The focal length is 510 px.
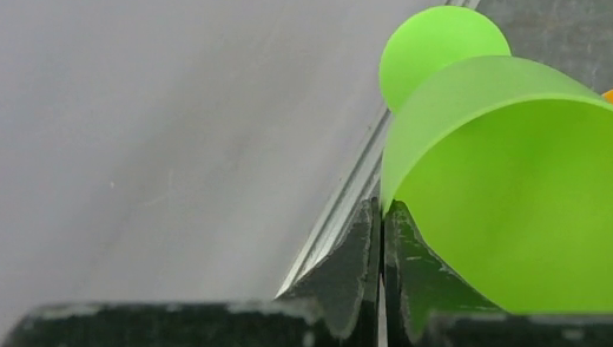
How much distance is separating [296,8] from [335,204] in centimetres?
25.7

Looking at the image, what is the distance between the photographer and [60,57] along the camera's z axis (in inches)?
13.56

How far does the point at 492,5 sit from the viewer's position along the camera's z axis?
63.5 centimetres

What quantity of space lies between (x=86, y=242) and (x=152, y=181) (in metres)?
0.07

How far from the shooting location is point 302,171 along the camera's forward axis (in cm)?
60.4

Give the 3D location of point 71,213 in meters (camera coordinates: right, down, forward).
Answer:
(-0.163, 0.027, 0.393)

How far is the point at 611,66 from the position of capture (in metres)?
0.54

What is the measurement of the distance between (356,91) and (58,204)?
1.179 ft

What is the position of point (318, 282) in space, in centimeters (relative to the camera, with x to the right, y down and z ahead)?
(0.3, 1.9, 9.0)

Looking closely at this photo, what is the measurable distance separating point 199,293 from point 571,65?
1.587ft

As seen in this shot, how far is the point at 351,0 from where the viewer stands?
558 mm

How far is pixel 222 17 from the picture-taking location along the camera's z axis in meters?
0.43

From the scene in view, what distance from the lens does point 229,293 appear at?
0.58m

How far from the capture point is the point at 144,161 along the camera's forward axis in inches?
16.77

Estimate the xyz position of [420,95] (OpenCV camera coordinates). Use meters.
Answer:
(0.036, -0.024, 0.156)

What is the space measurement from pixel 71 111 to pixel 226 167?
163 millimetres

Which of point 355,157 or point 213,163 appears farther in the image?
point 355,157

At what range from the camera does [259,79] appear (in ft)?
1.61

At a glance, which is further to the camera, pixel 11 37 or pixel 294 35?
pixel 294 35

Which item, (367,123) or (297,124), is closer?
(297,124)

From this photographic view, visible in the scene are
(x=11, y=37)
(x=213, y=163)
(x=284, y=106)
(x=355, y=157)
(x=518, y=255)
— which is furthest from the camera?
(x=355, y=157)

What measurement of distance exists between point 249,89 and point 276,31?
0.197 feet

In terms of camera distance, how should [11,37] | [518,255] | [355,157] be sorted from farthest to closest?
[355,157], [11,37], [518,255]
